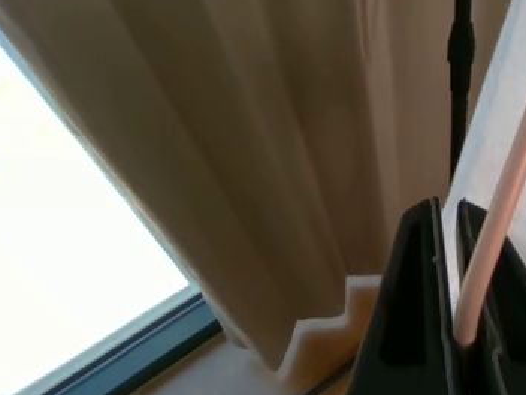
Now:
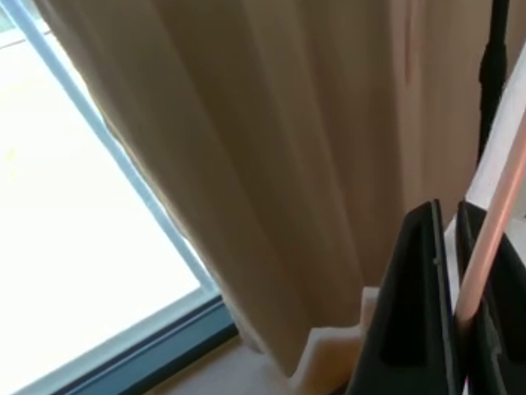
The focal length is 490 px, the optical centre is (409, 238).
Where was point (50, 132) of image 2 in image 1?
[12, 131]
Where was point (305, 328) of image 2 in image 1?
[290, 321]
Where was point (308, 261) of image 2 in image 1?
[288, 252]
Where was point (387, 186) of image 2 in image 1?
[364, 173]
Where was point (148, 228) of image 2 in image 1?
[124, 226]
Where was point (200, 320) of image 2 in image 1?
[185, 317]
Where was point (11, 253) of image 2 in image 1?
out of view
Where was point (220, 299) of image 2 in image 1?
[201, 296]
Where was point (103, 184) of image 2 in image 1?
[73, 183]
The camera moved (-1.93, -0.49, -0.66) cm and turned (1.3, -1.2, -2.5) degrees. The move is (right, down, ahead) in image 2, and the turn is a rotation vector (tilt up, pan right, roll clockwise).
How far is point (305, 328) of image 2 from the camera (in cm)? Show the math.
Match in image 1: (290, 321)
Lens distortion: small
With the camera's turn undone = (290, 321) rotated by (-1.3, 1.2, 2.5) degrees = (297, 327)
Parallax in x = 297 - 305 = -8 px, too small to triangulate
Depth by eye ≈ 118.0 cm
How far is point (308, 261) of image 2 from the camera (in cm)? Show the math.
Match in image 1: (288, 252)
Lens distortion: small
With the camera's turn undone = (288, 252) rotated by (-1.3, 1.2, 2.5) degrees = (298, 258)
Parallax in x = 298 - 308 = -10 px
Pixels from centre = 298 - 409 = -111 px
Depth = (focal length * move right - pixels from centre * move ahead) / parallax = (490 * (-1.93) - (-111) * (-0.66)) / (-10) = (-945.7 - 73.26) / (-10) = -1018.96 / (-10) = 101.9 cm
